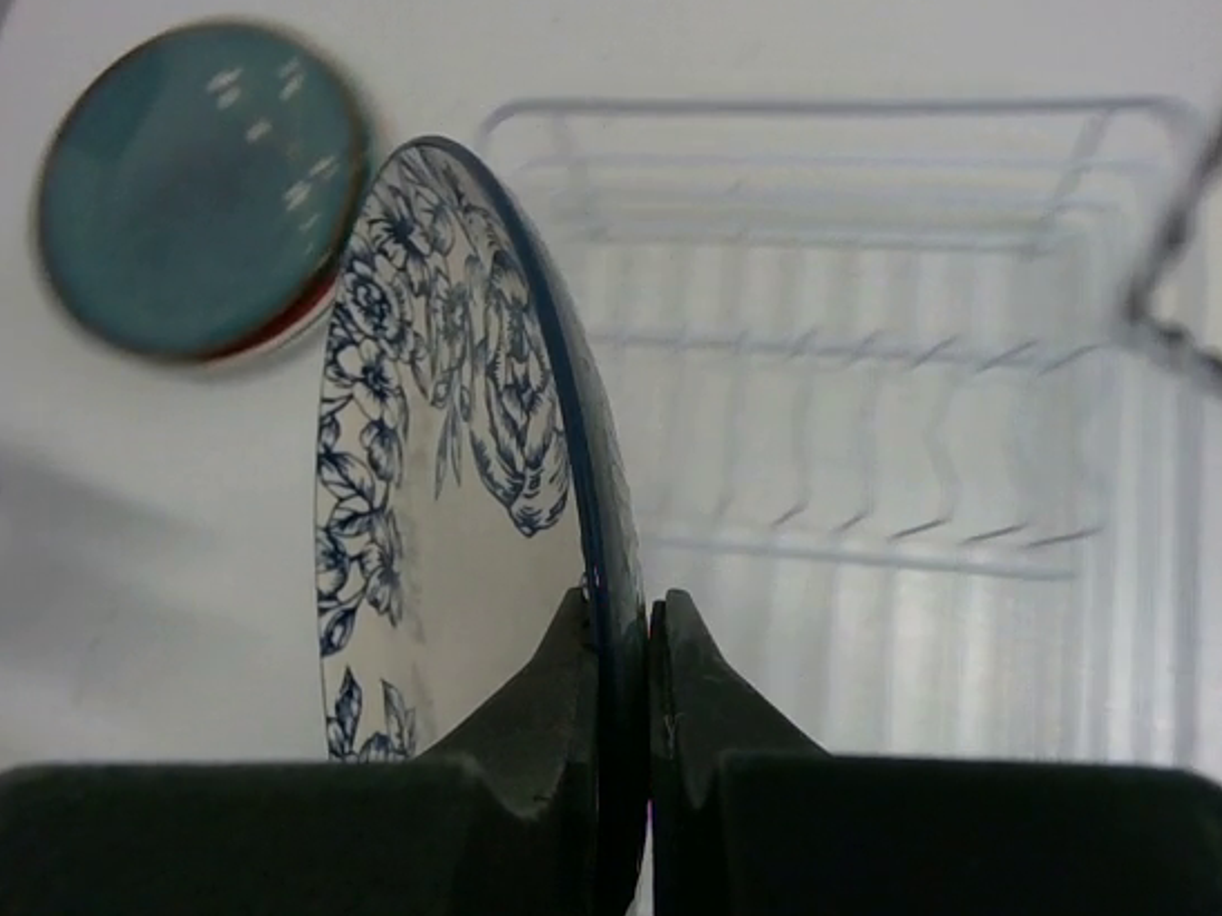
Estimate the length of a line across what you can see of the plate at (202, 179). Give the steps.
Actual size ≈ 21.2 cm
Edge pixels: (128, 350), (270, 29)
Apparent size = √((270 − 128)² + (350 − 29)²) = 351 px
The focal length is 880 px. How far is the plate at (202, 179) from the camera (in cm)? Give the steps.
Depth = focal length × actual size / apparent size = 880 × 21.2 / 351 = 53.2 cm
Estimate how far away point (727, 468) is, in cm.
47.0
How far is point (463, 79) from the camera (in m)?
0.543
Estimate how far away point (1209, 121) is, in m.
0.451
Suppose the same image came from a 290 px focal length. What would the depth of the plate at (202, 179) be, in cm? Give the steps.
Depth = focal length × actual size / apparent size = 290 × 21.2 / 351 = 17.5 cm
